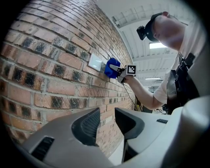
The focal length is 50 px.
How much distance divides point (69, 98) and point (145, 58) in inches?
104.32

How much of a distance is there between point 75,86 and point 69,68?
0.269 ft

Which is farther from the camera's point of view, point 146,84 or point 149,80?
point 146,84

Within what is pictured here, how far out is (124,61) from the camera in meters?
0.825

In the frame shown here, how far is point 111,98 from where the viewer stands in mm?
445

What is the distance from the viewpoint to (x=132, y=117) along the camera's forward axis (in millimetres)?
63

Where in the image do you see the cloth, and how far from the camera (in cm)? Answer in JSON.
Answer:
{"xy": [112, 63], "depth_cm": 33.8}

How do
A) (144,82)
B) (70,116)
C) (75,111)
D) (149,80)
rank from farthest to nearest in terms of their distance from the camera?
(144,82)
(149,80)
(75,111)
(70,116)

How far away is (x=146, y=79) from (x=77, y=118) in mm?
4735

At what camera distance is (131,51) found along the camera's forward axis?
1629 mm

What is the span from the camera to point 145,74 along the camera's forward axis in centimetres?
304.3

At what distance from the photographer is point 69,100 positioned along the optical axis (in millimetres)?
181

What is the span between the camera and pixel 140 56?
1772mm

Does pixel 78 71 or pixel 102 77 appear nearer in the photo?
pixel 78 71

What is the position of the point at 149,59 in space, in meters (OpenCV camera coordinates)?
(1.880, -1.030, 1.592)

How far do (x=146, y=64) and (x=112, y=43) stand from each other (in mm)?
2798

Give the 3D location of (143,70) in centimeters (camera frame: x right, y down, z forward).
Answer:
(253.8, -90.7, 272.3)

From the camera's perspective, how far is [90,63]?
0.858 feet
